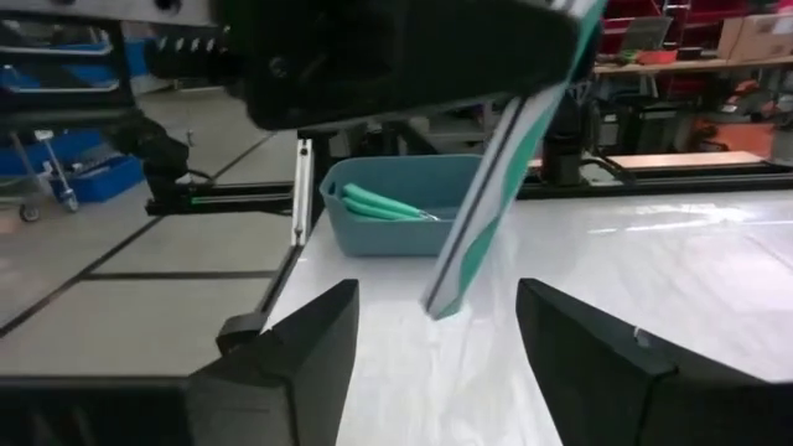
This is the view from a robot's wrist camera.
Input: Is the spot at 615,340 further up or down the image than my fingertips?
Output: Down.
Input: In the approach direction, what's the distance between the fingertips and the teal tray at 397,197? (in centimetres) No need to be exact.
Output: Approximately 43 cm.
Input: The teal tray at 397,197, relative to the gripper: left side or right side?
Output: Left.
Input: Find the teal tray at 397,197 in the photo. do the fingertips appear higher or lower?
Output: Lower.
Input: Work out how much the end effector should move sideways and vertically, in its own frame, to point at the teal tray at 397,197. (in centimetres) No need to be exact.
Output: Left: 1 cm and down: 10 cm.
